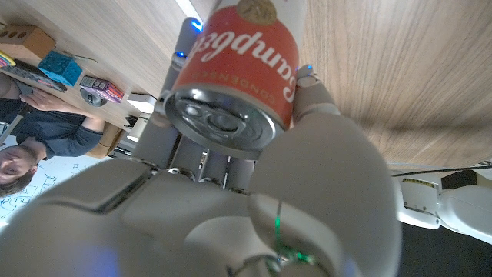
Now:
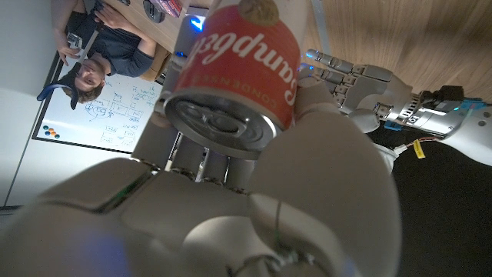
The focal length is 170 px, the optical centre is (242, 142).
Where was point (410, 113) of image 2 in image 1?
hidden
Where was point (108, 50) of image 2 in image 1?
[44, 132]
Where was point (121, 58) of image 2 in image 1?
[59, 138]
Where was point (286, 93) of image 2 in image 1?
moved
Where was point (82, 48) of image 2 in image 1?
[3, 133]
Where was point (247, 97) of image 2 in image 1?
moved
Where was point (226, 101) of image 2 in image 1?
moved
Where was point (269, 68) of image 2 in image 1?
moved
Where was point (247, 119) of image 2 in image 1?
moved
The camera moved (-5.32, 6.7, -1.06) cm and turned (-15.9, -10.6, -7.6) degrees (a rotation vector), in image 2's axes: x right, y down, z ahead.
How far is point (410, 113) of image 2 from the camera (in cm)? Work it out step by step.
Same point in image 1: hidden, so can't triangulate
Estimated depth ≈ 29.0 cm
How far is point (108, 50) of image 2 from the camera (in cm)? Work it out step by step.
Same point in image 1: (44, 132)
Lens distortion: small, but non-square pixels can throw off triangulation
Estimated depth ≈ 110.7 cm
